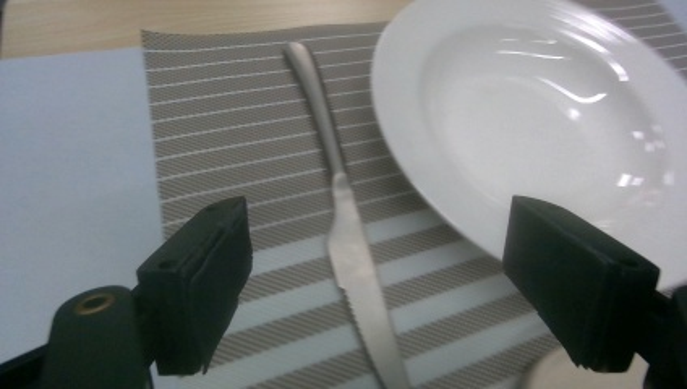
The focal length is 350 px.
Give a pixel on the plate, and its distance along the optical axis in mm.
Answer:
(537,122), 231 mm

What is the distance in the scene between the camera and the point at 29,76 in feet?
0.643

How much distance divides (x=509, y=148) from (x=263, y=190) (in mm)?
152

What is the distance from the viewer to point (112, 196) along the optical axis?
174mm

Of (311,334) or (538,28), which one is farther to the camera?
(538,28)

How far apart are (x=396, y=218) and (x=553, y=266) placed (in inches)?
4.47

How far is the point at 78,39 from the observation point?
0.710 ft

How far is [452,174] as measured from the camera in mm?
179

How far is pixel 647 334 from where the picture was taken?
6.6 centimetres

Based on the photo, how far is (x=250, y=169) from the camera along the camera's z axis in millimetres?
191

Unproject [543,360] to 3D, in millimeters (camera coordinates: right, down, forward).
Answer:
(94, 78, 164)

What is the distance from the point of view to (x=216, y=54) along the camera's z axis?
0.727 feet

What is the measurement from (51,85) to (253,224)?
0.142 metres

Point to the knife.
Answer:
[352, 235]

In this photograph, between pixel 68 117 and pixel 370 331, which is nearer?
pixel 370 331

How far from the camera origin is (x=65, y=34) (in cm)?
21.8

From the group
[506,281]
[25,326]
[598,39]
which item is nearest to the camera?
[25,326]

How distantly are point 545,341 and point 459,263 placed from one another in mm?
55

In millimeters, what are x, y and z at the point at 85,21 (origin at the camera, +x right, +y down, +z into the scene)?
(-167, -112, 225)
